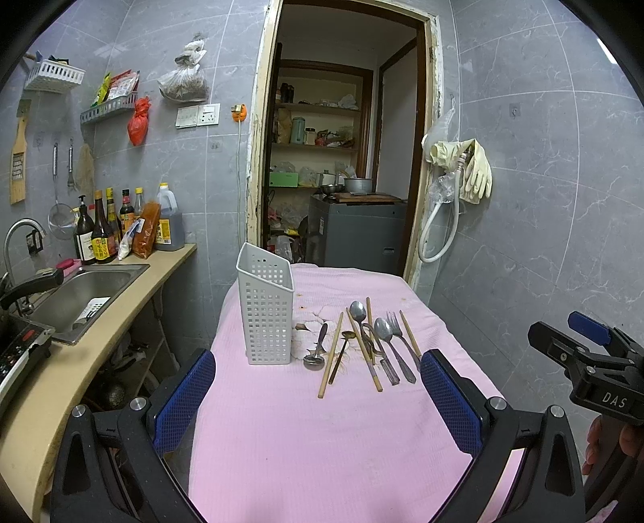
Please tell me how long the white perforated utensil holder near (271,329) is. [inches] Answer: around 7.5 in
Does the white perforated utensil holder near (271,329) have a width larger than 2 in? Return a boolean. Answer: true
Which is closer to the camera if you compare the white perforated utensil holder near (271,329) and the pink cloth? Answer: the pink cloth
